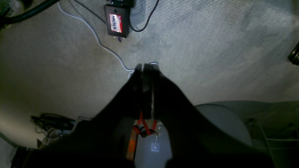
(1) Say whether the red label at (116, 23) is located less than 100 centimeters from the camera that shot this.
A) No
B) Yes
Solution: B
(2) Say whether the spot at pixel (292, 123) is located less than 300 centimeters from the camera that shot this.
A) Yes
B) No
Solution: A
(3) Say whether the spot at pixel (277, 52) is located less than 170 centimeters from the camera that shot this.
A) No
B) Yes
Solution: B
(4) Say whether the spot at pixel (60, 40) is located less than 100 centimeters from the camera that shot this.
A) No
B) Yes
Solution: B
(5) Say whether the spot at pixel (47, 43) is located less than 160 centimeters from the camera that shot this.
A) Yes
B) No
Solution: A
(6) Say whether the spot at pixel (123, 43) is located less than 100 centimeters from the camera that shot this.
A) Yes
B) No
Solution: A
